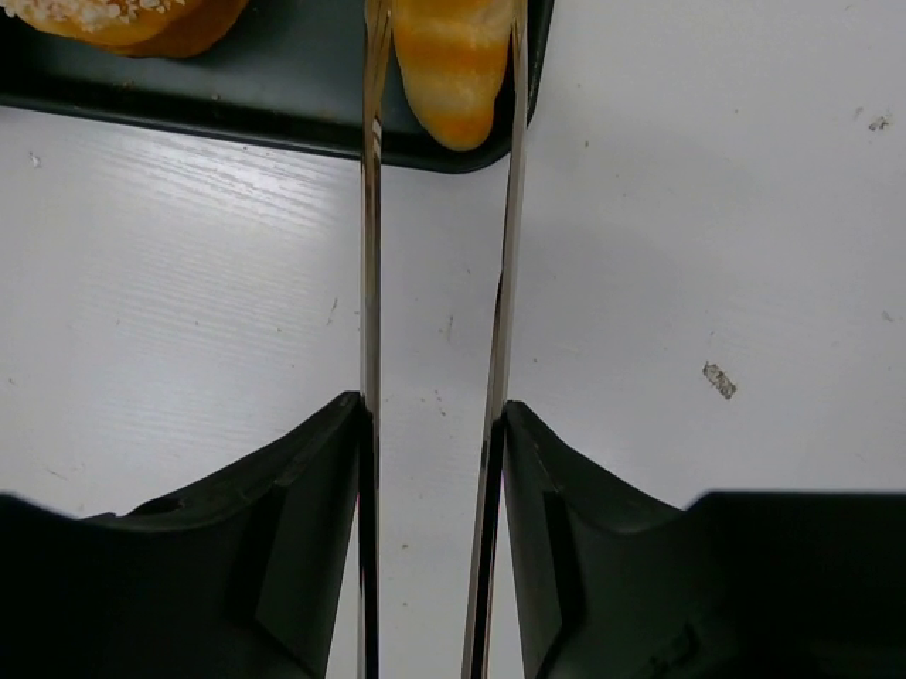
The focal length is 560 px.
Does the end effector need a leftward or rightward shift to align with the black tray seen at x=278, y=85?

Left.

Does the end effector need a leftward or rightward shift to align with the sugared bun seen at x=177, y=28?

Left.

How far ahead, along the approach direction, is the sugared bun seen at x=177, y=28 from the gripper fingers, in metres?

0.139 m.

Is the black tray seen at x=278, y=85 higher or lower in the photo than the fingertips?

Higher.

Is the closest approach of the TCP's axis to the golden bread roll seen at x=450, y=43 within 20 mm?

No.

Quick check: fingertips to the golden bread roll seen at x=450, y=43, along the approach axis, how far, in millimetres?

136 mm.

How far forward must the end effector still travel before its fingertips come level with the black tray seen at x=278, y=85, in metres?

0.178 m.

